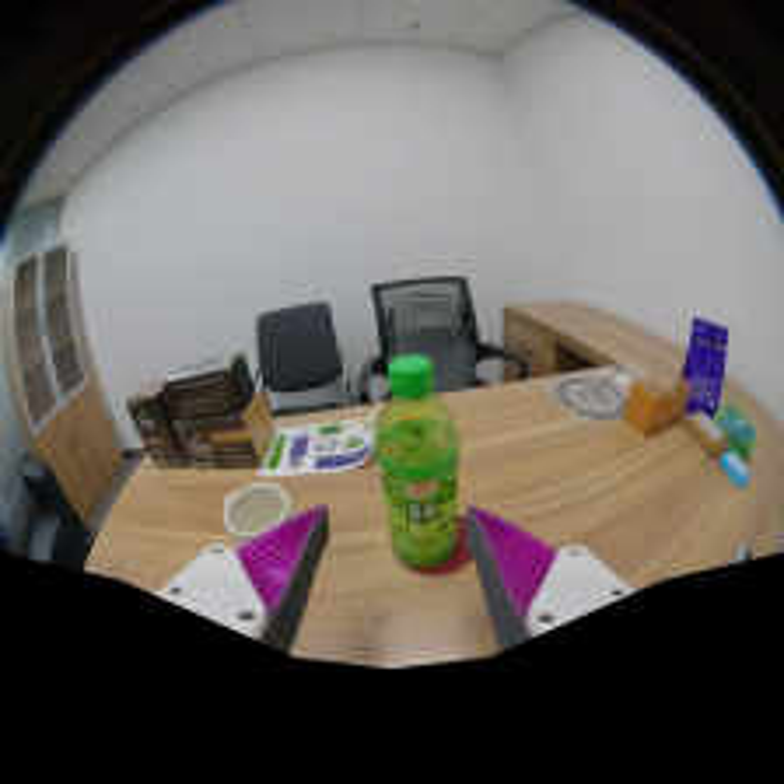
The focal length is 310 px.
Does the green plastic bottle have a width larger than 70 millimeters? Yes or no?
No

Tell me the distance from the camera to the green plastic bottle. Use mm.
196

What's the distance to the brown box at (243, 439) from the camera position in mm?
410

